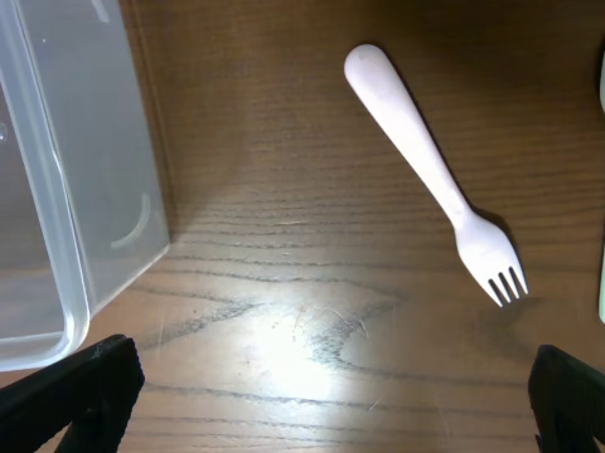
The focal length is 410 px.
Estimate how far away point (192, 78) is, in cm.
21.3
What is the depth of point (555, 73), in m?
0.201
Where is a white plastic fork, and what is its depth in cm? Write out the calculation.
Position in the image: (488, 253)
Edge pixels: (352, 50), (517, 297)
Size in the image = √((517 − 352)² + (297 − 50)²) = 297 px
True size ≈ 15.9 cm
Distance = focal length × true size ÷ size in the image = 410 × 15.9 ÷ 297 = 21.9 cm
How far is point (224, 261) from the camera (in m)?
0.236
